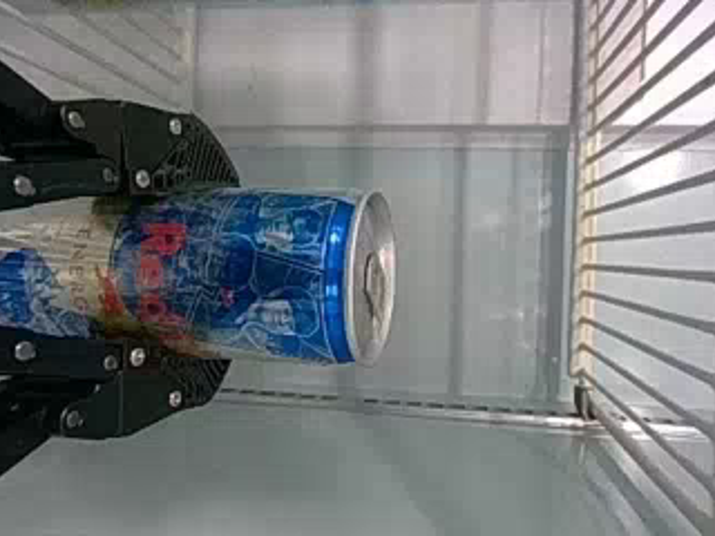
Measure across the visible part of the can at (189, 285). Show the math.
Actual size ≈ 4.7 cm
Opposite edges: (188, 353), (191, 193)
Size in the image = √((191 − 188)² + (353 − 193)²) = 160 px
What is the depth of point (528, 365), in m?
0.336
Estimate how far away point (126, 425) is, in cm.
12.3
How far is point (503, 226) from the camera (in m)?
0.336
